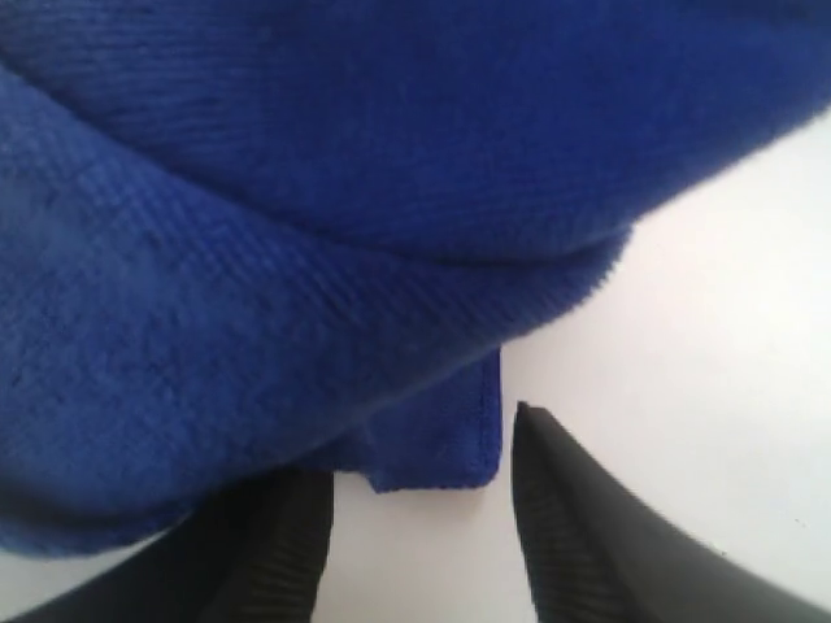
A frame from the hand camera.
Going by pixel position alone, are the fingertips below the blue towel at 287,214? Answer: Yes.
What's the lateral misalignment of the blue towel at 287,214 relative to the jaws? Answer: Best guess: 0.016 metres to the left.
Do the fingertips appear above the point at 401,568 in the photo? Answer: Yes.
